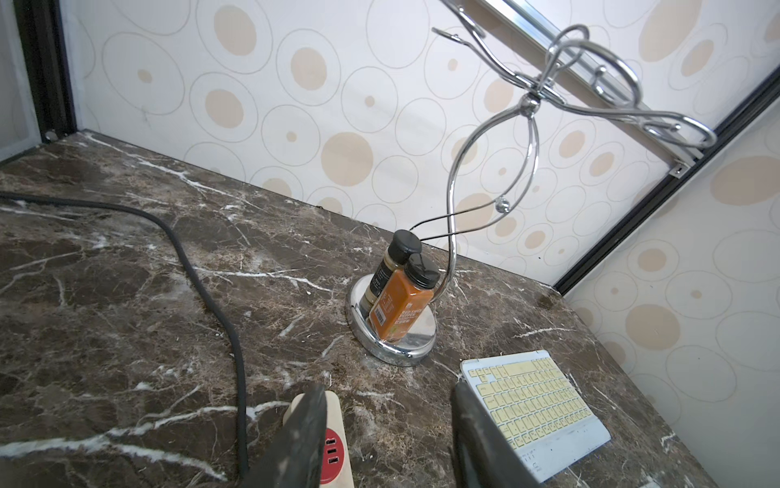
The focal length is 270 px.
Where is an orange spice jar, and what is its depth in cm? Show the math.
Position in the image: (407, 293)
Endpoints: (380, 338), (428, 258)
Apparent span = √((428 − 380)² + (338 − 258)²) = 93 px
Physical span ≈ 11.2 cm
Depth = focal length × physical span ÷ apparent span = 270 × 11.2 ÷ 93 = 32.5 cm
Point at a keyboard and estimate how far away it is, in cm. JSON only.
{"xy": [545, 421], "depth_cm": 40.0}
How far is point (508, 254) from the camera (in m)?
0.783
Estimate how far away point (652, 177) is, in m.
0.701
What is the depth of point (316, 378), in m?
0.300
